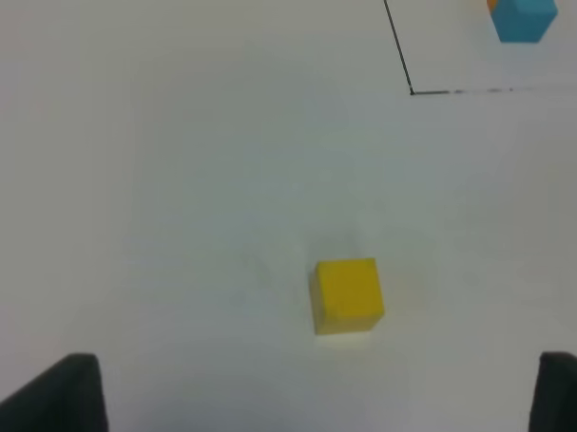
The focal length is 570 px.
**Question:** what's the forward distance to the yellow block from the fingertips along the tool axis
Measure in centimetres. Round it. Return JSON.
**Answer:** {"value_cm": 22}

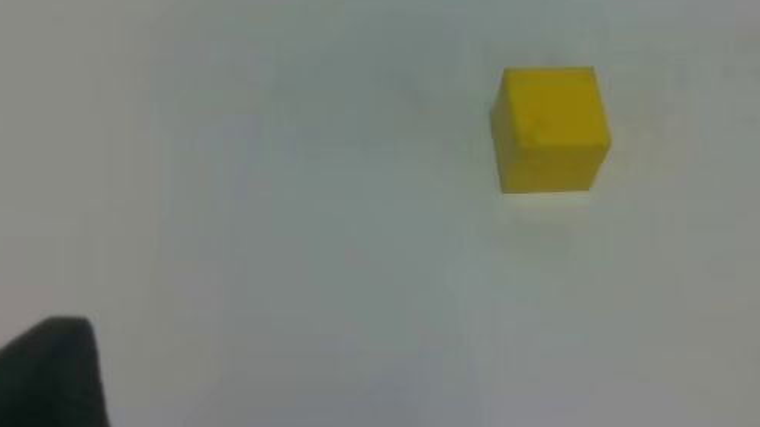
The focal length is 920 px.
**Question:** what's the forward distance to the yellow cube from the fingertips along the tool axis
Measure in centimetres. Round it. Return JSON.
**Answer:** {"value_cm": 24}

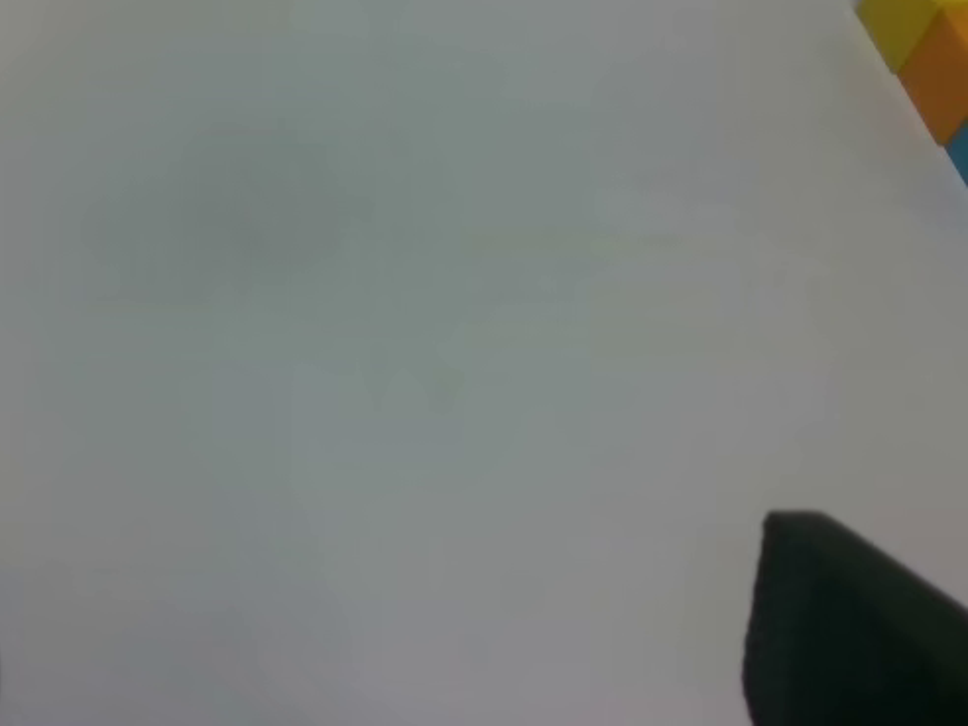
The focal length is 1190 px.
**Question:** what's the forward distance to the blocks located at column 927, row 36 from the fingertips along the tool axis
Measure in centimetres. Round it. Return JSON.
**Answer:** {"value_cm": 36}

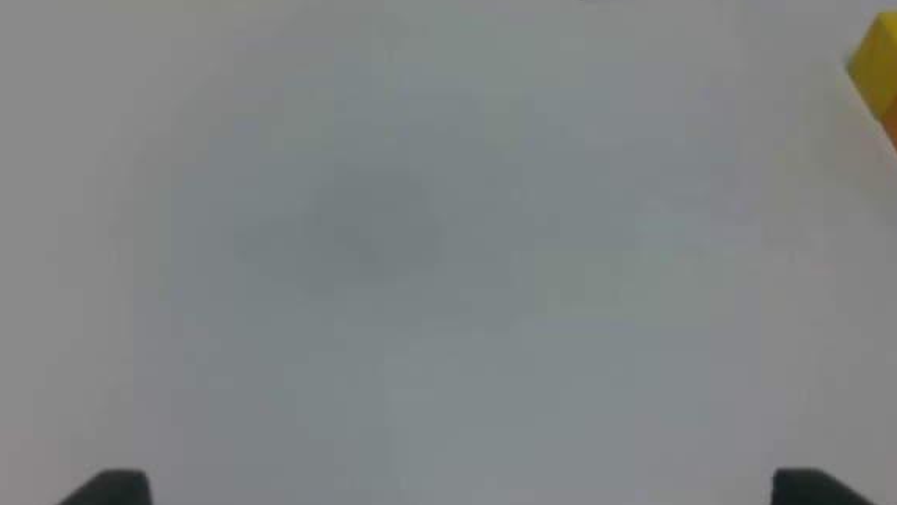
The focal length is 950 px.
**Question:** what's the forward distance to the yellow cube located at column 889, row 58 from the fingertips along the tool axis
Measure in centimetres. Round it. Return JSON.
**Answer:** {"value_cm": 37}

